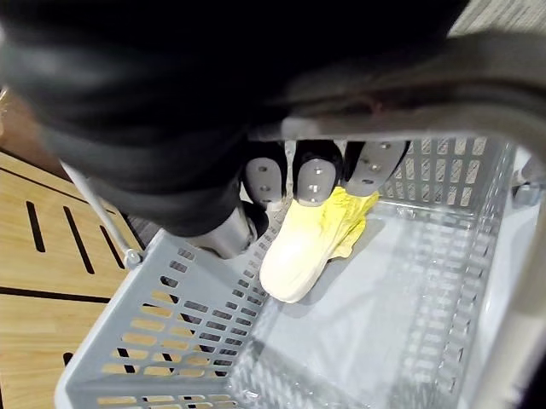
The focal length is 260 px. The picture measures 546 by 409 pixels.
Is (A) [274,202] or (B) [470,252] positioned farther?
(B) [470,252]

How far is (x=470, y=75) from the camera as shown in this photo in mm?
44

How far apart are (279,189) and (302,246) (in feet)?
0.692

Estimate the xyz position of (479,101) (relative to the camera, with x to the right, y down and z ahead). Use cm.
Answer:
(3.8, -2.0, 4.5)

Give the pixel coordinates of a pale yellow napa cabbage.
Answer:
[303, 247]

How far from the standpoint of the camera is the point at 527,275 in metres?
0.077

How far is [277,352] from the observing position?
0.309m

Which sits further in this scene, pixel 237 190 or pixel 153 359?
pixel 153 359

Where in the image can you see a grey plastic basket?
[154,342]

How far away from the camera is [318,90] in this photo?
56 millimetres

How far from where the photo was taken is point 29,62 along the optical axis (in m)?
0.040

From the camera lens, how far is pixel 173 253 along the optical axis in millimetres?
222

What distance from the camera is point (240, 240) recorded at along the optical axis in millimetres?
104

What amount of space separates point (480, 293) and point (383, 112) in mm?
162

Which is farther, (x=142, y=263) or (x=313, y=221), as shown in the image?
(x=313, y=221)

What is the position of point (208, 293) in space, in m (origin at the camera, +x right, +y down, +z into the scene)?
(-0.060, 0.082, 0.265)

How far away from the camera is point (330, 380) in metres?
0.276

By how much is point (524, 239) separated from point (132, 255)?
24.9cm

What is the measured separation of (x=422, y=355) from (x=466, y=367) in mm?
141
